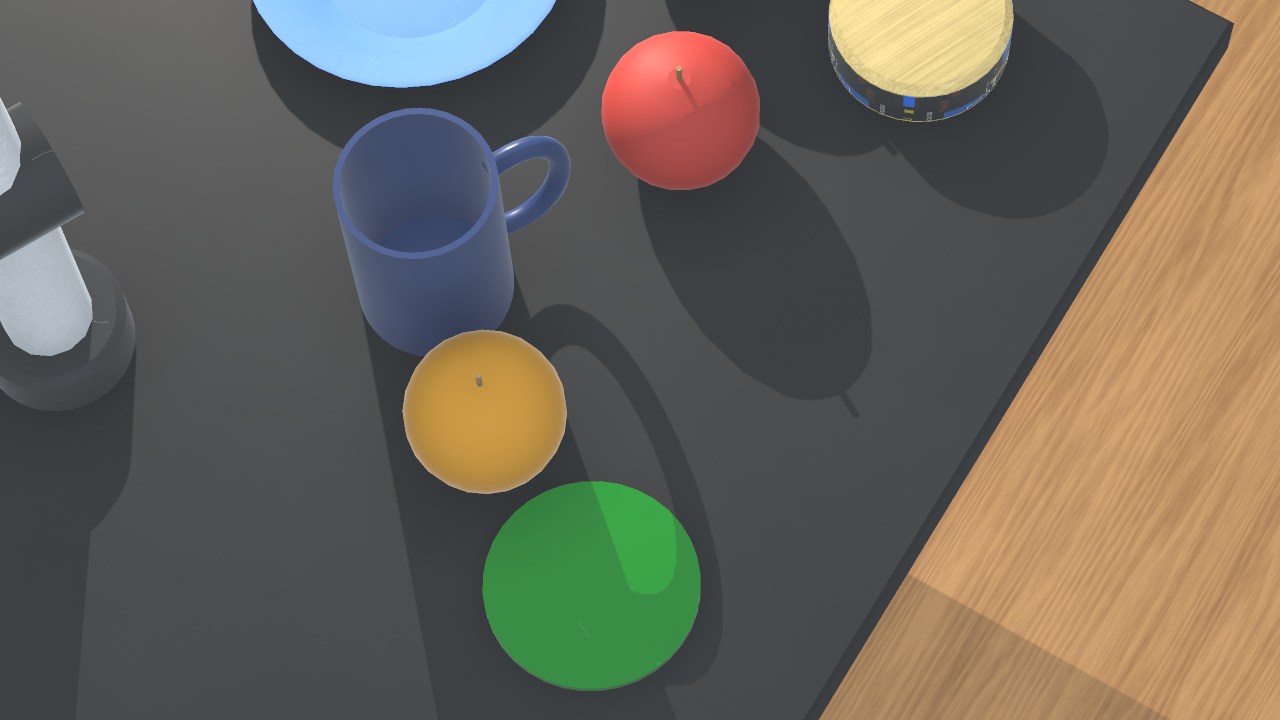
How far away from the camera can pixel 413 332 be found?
1.703m

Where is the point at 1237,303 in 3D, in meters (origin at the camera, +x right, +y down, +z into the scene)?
(0.382, -0.036, 2.427)

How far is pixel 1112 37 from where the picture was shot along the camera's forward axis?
70.02 inches

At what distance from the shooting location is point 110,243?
175.4cm

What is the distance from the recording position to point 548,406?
5.446 feet

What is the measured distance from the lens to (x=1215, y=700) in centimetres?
233.0

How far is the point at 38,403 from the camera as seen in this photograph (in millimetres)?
1712

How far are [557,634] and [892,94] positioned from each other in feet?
0.963

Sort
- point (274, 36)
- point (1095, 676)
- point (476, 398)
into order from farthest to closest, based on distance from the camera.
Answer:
point (1095, 676) > point (274, 36) > point (476, 398)

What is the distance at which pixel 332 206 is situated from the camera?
1.758 metres

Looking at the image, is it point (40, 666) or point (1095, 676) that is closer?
point (40, 666)

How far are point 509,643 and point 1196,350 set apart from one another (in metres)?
0.860

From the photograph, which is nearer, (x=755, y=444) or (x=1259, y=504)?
(x=755, y=444)

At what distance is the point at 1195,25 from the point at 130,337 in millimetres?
516

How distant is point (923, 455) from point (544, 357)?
177 millimetres

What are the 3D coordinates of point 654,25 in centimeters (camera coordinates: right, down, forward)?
(0.7, -15.7, 178.8)

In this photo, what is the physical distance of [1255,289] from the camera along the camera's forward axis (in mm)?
2431
